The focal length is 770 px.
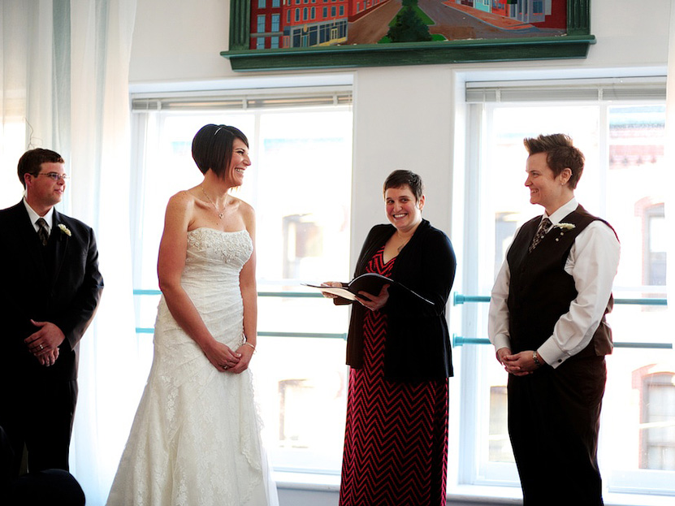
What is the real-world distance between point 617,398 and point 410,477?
4.30 ft

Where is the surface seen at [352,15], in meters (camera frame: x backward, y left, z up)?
(-3.64, -0.07, 1.12)

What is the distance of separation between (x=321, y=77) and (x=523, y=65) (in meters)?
0.96

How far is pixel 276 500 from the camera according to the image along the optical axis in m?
2.81

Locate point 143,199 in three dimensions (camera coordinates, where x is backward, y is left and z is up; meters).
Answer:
(-4.10, 1.04, 0.29)

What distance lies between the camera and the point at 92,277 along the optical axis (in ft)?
10.5

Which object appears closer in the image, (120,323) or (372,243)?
(372,243)

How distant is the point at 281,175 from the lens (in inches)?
158

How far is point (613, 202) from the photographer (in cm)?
364

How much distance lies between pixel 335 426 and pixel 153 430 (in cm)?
150

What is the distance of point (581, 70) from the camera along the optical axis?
3.46 meters

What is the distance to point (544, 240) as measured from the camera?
262 centimetres

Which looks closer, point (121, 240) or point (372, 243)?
point (372, 243)

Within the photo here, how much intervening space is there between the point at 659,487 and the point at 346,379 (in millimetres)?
1518

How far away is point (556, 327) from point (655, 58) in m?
1.54

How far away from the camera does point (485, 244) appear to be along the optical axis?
12.4 feet

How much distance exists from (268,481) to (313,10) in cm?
220

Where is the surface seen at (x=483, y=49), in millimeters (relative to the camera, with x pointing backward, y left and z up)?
(-3488, -660, 920)

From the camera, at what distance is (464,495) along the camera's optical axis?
351cm

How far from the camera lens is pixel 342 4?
366 centimetres

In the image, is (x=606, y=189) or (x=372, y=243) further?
(x=606, y=189)
